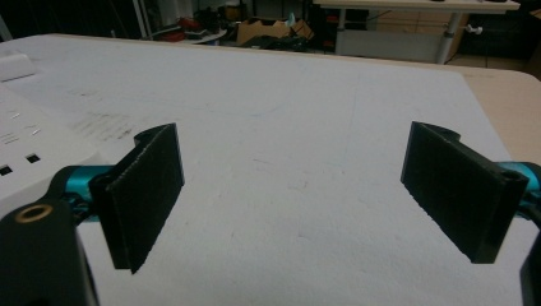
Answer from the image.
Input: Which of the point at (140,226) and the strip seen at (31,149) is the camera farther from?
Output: The strip seen at (31,149).
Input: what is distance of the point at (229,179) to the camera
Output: 19.5 centimeters.
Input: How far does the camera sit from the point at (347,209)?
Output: 17.1 centimeters.
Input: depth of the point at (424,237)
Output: 15.3 centimeters.
